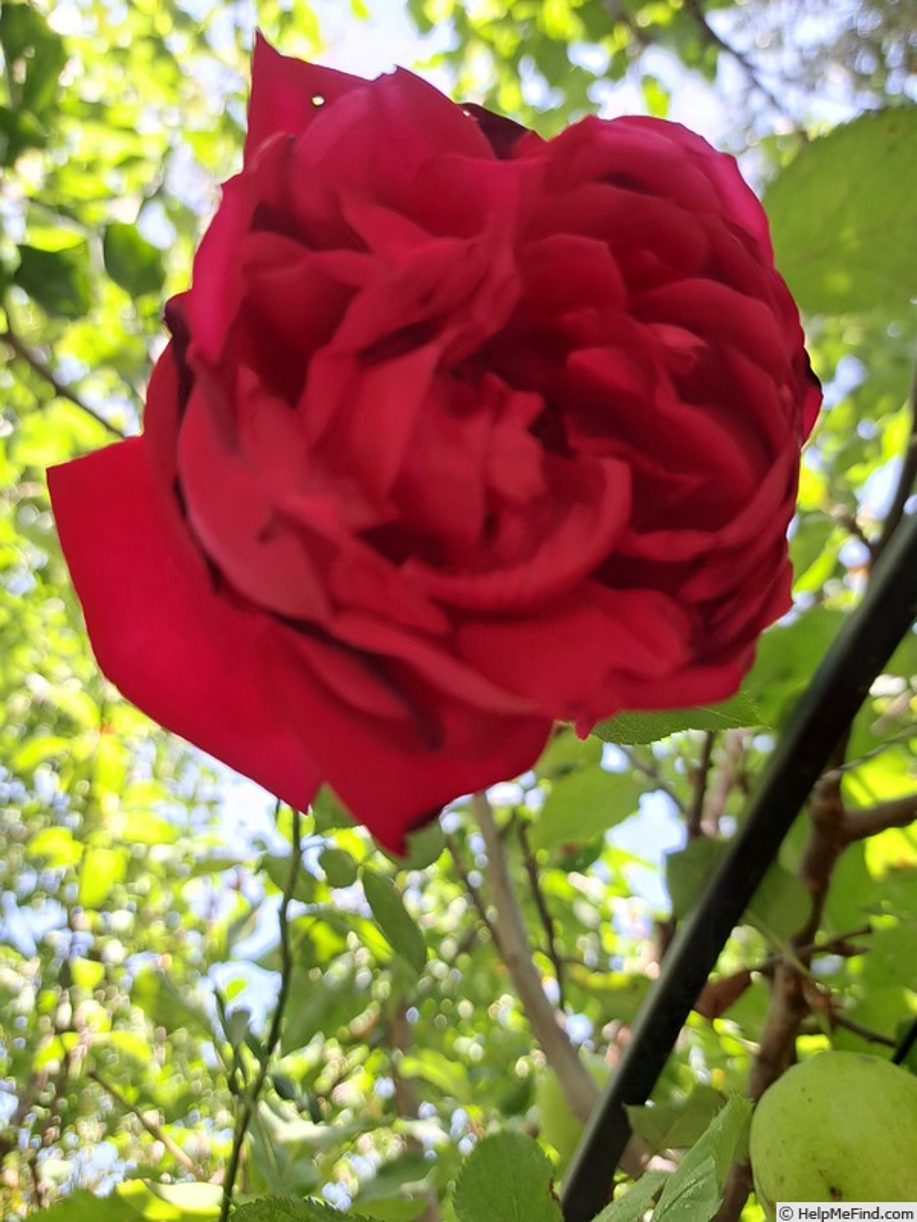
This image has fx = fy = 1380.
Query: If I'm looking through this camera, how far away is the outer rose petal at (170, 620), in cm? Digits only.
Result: 16.7
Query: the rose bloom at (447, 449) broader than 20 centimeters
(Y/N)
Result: N
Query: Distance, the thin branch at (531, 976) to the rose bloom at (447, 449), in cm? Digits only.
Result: 23.4
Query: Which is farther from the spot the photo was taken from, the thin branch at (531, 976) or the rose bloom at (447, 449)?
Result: thin branch
